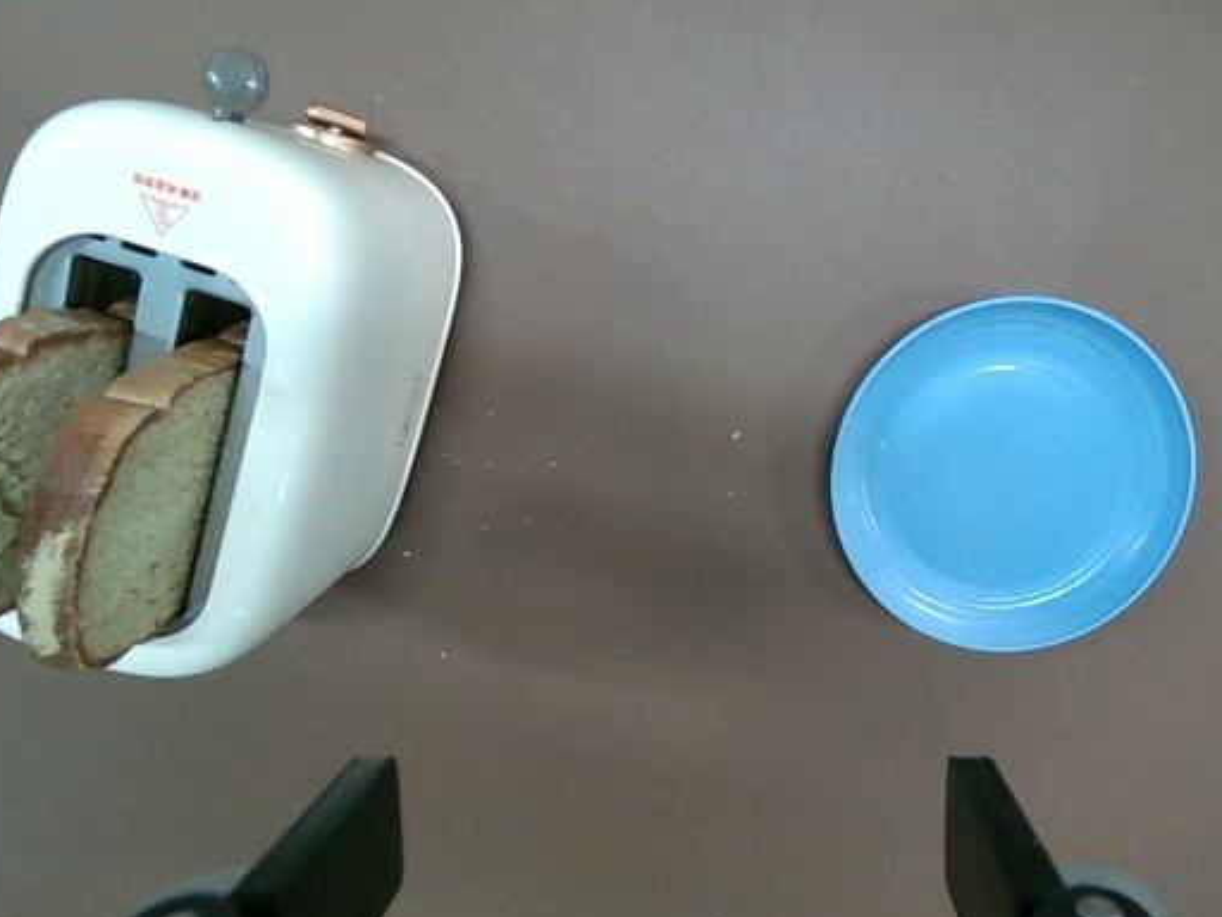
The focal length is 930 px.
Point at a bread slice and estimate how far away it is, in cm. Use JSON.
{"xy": [115, 517], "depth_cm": 29.7}
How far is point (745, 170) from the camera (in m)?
0.493
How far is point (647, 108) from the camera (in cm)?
48.5
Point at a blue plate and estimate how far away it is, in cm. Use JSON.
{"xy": [1017, 445], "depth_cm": 51.8}
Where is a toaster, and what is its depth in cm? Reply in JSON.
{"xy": [220, 218], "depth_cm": 33.3}
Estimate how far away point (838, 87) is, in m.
0.485
